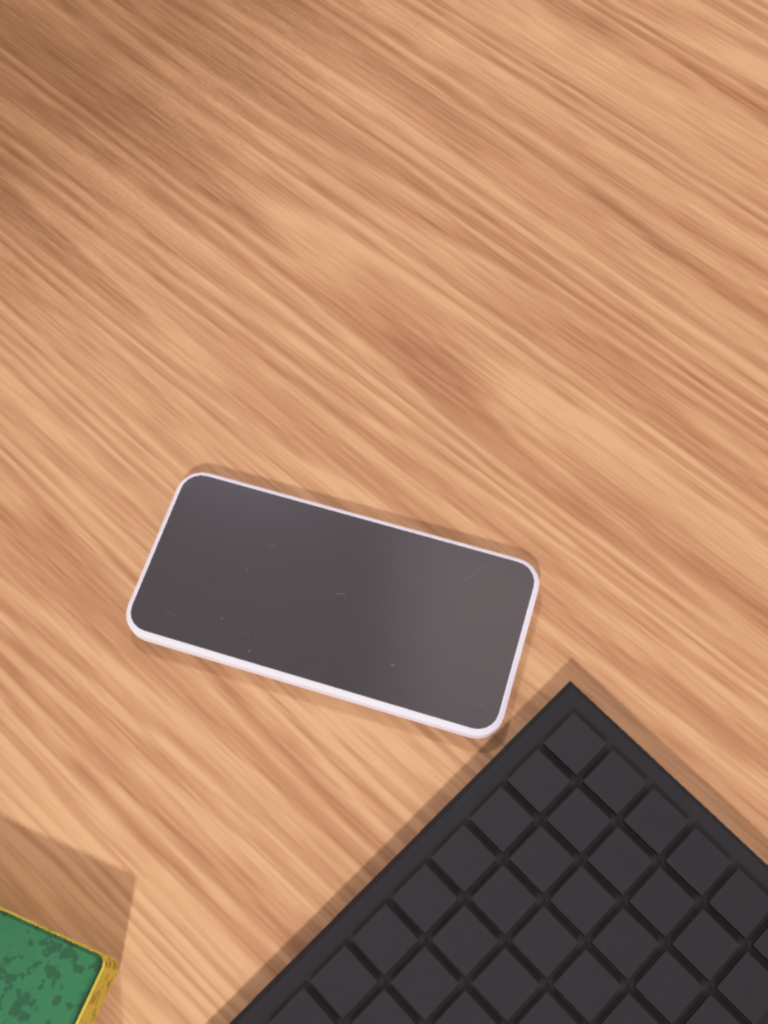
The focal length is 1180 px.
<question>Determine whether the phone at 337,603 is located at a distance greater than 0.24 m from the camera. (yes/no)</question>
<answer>Yes.</answer>
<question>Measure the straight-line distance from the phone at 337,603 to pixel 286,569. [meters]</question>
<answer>Around 0.025 m.</answer>
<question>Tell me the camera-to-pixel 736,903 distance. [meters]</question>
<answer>Around 0.400 m.</answer>
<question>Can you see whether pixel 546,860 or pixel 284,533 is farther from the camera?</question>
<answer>Pixel 284,533.</answer>
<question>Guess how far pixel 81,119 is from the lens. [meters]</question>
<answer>Around 0.568 m.</answer>
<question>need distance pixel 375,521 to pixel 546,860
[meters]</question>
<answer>Around 0.145 m.</answer>
